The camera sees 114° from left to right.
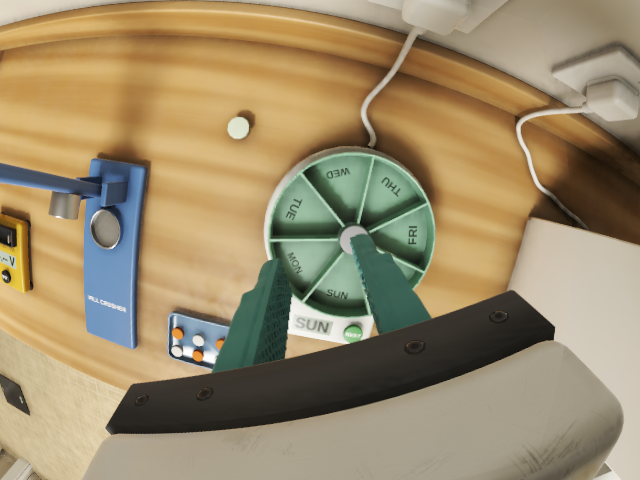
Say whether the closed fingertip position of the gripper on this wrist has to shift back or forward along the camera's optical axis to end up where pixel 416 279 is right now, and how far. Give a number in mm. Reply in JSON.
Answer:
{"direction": "forward", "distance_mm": 134}

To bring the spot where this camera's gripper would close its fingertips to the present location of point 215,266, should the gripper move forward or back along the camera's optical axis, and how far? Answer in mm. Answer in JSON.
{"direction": "forward", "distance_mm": 167}

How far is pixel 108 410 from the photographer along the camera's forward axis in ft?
4.59

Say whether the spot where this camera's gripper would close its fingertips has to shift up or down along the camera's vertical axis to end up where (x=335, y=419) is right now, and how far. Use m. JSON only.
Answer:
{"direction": "down", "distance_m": 0.017}

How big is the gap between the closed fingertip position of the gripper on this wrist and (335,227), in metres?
0.14

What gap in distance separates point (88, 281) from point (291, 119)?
32.5 cm

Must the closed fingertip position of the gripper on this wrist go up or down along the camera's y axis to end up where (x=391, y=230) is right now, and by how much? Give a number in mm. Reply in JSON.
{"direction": "up", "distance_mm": 25}

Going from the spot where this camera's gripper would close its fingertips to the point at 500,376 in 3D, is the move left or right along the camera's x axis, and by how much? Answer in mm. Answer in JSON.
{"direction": "right", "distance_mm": 32}

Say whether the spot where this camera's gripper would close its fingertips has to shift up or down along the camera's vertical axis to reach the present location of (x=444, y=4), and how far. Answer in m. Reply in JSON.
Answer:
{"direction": "up", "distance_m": 0.151}

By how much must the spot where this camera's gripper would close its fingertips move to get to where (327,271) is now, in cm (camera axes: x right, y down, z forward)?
(0.7, 1.5, 12.3)

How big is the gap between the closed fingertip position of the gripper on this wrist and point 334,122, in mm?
197

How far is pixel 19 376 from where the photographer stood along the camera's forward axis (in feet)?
4.50

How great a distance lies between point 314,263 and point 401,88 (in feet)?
0.70

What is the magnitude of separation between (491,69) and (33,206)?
1.948 feet

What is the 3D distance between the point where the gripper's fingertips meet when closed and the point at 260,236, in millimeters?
175

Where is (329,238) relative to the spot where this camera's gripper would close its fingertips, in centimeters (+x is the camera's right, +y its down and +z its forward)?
(0.9, -1.6, 11.8)

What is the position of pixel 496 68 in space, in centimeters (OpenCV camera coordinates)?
(17.2, -16.7, 24.9)

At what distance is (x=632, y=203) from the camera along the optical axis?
34.8cm

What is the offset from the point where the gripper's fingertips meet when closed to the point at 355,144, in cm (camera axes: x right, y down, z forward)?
(3.8, -11.6, 14.4)

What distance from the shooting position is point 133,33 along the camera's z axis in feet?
0.94
